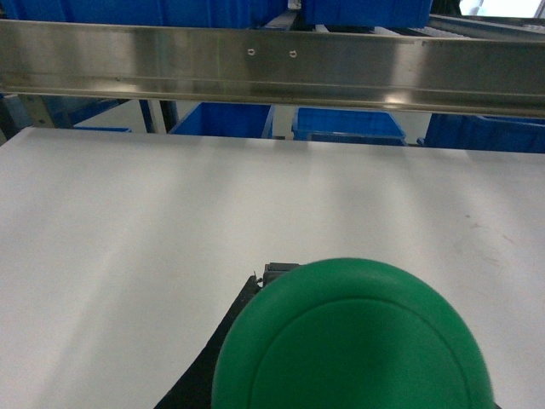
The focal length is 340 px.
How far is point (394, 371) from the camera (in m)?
0.06
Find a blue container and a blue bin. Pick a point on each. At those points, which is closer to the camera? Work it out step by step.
Blue container: pixel (449, 131), depth ≈ 101.6 cm
Blue bin: pixel (371, 14), depth ≈ 88.6 cm
Depths: 88.6 < 101.6
Closer: blue bin
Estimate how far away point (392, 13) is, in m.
0.88
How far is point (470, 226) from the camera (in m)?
0.43
